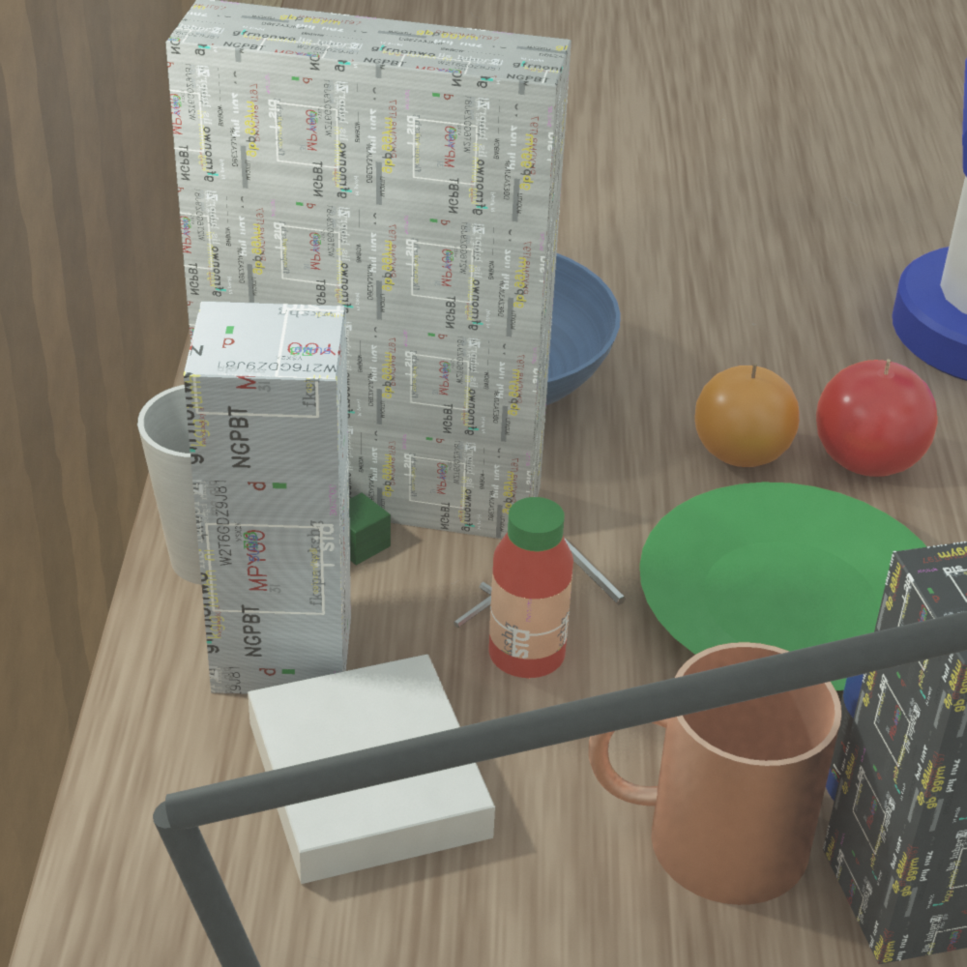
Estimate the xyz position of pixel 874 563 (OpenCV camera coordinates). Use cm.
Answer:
(23.5, 4.8, 108.4)

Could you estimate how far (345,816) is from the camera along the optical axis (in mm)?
896

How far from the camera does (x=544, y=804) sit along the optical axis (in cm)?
94.0

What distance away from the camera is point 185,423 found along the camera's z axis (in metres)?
1.049

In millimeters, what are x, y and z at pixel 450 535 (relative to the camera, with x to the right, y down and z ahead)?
(-20, 32, 1104)

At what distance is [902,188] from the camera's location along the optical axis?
57.32 inches

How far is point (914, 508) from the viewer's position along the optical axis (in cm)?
114.0

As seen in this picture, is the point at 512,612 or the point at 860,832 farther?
the point at 512,612

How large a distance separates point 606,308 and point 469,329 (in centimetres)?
23.1

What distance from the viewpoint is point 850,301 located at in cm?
132.3

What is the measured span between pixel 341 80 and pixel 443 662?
32.5 cm

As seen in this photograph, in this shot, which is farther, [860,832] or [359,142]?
[359,142]

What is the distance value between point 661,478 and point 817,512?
103mm

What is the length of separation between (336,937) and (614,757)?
0.186m

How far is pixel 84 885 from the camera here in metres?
0.889

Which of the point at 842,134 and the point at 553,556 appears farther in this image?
the point at 842,134

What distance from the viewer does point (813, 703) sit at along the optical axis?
2.910 ft

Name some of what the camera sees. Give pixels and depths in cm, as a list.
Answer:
- mug (732, 801): 84.8 cm
